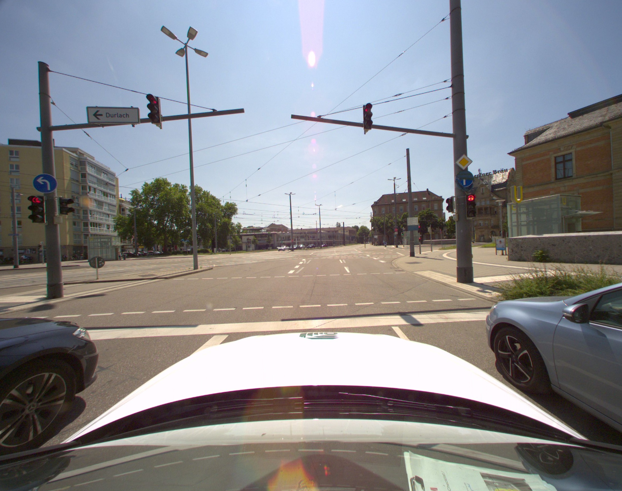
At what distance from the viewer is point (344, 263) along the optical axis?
18530 mm

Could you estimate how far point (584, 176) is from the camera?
22022mm

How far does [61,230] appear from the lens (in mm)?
47131

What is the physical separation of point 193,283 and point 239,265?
8479 mm

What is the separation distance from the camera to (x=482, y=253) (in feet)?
65.4

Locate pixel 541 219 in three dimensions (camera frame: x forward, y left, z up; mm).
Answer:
(18227, -17693, 1863)

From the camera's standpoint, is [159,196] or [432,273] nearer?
[432,273]

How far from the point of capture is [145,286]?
945 cm

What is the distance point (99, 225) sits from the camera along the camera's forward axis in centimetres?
5612

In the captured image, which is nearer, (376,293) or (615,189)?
(376,293)

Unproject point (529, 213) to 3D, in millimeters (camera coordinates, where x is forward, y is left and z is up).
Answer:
(18841, -17382, 2416)

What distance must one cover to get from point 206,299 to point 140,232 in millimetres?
61056

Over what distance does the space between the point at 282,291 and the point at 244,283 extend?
2.68m

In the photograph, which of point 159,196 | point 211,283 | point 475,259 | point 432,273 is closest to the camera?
point 211,283

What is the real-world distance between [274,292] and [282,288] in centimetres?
53

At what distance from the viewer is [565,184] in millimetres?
23277

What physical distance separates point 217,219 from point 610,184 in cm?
7250

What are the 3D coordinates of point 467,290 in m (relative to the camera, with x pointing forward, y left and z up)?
(7.18, -4.70, -1.43)

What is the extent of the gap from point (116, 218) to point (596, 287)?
72.2 metres

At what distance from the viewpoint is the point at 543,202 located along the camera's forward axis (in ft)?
59.2

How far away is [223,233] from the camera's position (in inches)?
2868

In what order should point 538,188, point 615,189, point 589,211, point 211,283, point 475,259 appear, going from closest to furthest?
point 211,283 < point 475,259 < point 615,189 < point 589,211 < point 538,188

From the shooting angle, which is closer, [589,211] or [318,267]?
[318,267]
